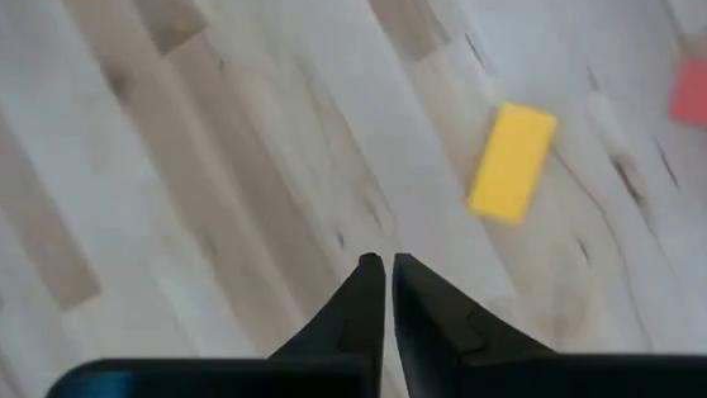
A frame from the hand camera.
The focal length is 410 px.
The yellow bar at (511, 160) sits 0.220m from the camera.
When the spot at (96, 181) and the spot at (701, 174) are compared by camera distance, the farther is the spot at (96, 181).
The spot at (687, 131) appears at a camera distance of 0.213m.
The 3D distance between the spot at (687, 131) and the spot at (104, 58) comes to 0.340m.
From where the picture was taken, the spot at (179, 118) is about 0.260m away.
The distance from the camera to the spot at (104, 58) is 0.262m.
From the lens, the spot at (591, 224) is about 0.229m away.
